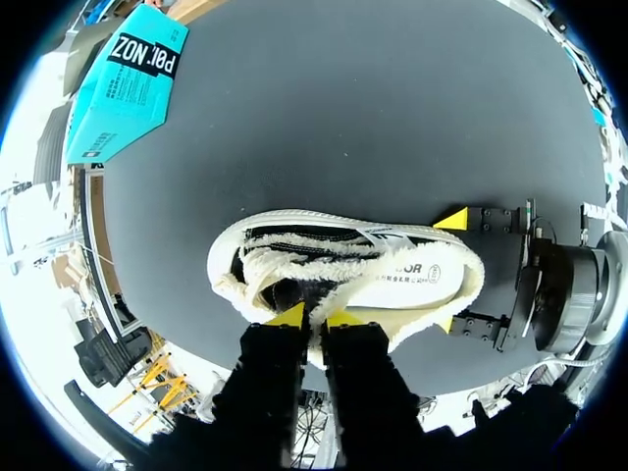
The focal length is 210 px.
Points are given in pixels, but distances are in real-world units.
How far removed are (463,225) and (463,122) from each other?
0.107 m

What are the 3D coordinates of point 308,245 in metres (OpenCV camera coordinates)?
(-0.006, 0.011, 0.155)

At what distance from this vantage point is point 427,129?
0.161 metres

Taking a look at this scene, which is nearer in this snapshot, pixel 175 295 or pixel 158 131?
pixel 158 131

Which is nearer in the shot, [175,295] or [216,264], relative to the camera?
[216,264]

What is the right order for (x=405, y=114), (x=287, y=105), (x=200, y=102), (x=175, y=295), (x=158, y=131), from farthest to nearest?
(x=175, y=295) → (x=158, y=131) → (x=200, y=102) → (x=287, y=105) → (x=405, y=114)

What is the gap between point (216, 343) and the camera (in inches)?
11.19

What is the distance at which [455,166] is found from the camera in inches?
6.31

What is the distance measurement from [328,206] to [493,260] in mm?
193

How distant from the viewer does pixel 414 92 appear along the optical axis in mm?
156

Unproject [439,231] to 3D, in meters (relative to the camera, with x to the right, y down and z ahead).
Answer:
(0.106, 0.000, 0.157)

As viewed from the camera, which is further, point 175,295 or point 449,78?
point 175,295

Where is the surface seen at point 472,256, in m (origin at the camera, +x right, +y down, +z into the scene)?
(0.127, 0.021, 0.132)

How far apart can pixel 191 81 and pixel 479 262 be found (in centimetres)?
41.8

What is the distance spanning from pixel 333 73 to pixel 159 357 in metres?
3.373

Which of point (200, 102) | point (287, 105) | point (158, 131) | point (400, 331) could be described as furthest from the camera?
point (158, 131)

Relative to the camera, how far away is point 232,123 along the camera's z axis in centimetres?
20.7

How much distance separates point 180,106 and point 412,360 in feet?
1.590

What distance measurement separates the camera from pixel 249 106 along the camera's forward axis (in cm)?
19.8

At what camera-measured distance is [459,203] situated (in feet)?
0.543

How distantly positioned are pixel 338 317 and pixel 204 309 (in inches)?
10.62

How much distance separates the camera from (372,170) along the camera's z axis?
0.596 feet

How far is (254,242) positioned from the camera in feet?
0.535
